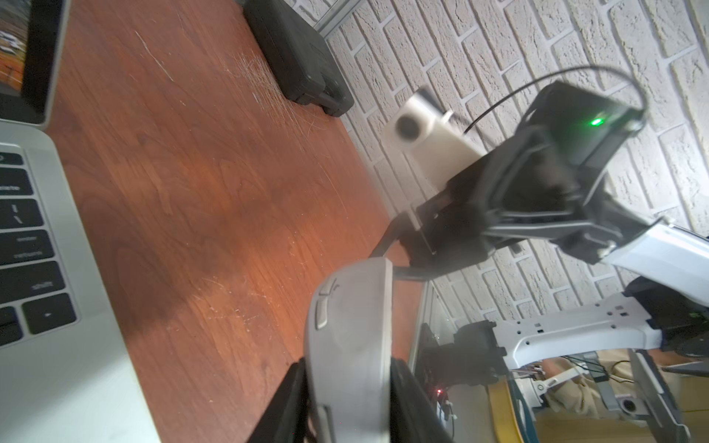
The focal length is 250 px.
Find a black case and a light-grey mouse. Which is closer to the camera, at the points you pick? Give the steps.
Black case: at (300, 57), depth ~ 45.2 cm
Light-grey mouse: at (349, 329), depth ~ 7.2 cm
Comparison: 7.2 < 45.2
Answer: light-grey mouse
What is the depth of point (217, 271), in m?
0.230
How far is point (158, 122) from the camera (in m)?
0.242
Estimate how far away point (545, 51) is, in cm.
53.5
